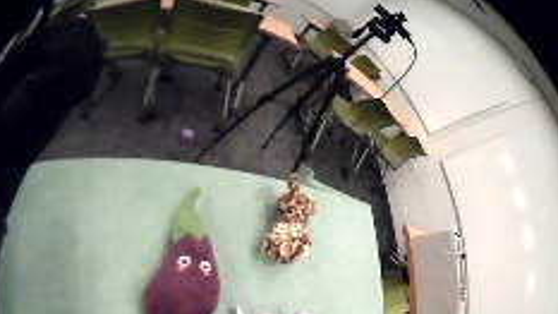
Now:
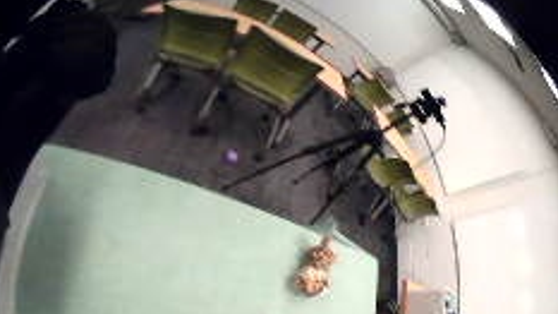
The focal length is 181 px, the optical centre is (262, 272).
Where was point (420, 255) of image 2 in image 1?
[414, 201]
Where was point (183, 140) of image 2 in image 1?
[133, 131]
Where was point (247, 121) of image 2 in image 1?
[199, 96]
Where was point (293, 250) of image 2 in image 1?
[257, 208]
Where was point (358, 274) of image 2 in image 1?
[347, 221]
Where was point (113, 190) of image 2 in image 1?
[30, 199]
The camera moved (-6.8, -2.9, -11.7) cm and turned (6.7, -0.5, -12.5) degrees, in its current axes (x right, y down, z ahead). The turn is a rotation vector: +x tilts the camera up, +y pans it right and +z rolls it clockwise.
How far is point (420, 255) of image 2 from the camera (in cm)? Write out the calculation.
Match in image 1: (414, 201)
Lens distortion: too large to triangulate
Depth ≈ 196.1 cm
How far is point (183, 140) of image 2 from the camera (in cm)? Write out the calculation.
Match in image 1: (133, 131)
Lens distortion: too large to triangulate
Depth ≈ 106.5 cm
